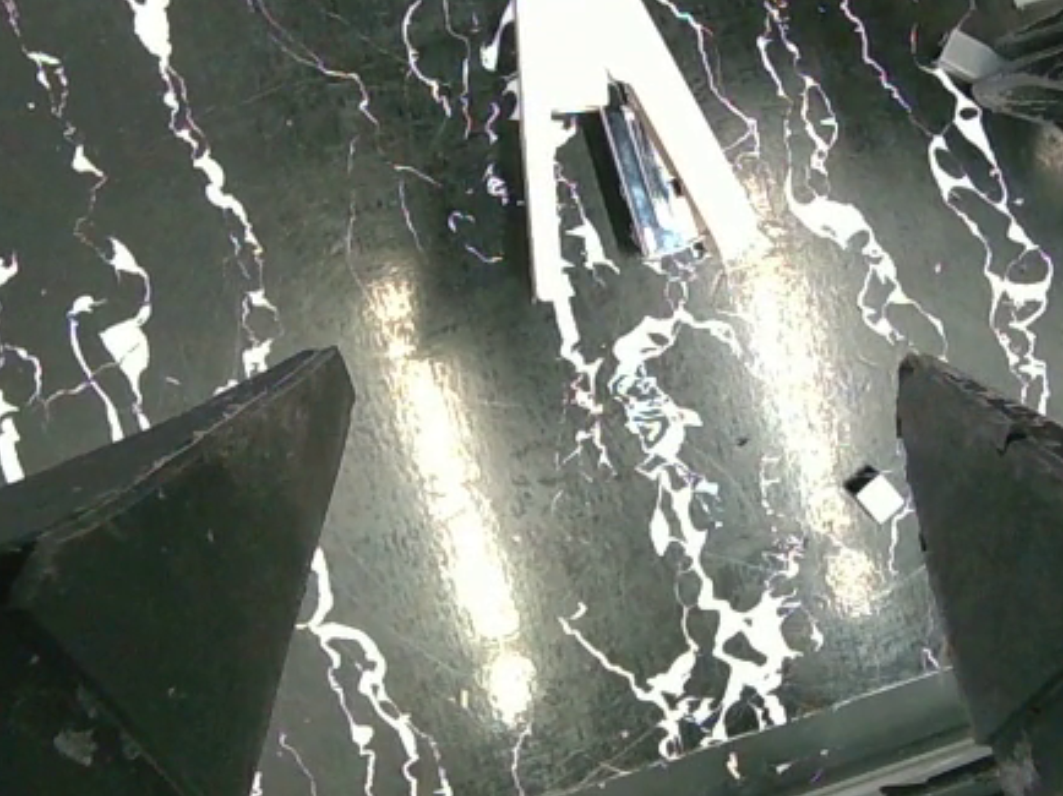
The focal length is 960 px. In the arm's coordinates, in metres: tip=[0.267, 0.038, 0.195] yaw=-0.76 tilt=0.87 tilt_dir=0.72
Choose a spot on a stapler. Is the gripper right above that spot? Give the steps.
Stapler: at (576, 42)
Going straight down, the gripper lands at: (564, 309)
Offset right in the image ≈ 0.002 m
Offset up in the image ≈ 0.086 m
Image right, in the arm's axes = (cos(yaw), sin(yaw)) = (cos(-0.76), sin(-0.76)) = (0.725, -0.689)
Image up, in the arm's axes = (-sin(yaw), cos(yaw)) = (0.689, 0.725)
Move = offset right × image right + offset up × image up = 0.002 × (0.725, -0.689) + 0.086 × (0.689, 0.725) = (0.061, 0.061) m
New position = tip + move = (0.267, 0.038) + (0.061, 0.061) = (0.328, 0.099) m
Length of the move = √(0.061² + 0.061²) = 0.086 m
Lined up (within 0.02 m)? 0.086 ≥ 0.02, so no
